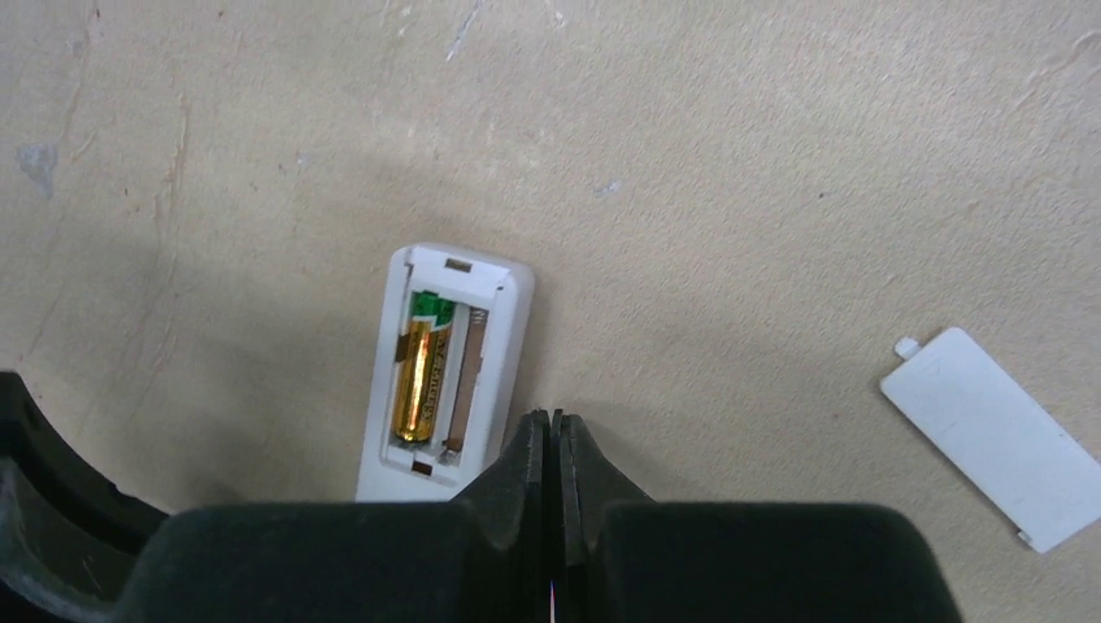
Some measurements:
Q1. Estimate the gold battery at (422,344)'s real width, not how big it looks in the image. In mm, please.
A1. about 12 millimeters

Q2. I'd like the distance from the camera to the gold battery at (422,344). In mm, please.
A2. about 148 millimeters

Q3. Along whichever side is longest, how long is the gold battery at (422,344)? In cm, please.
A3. about 4.1 centimeters

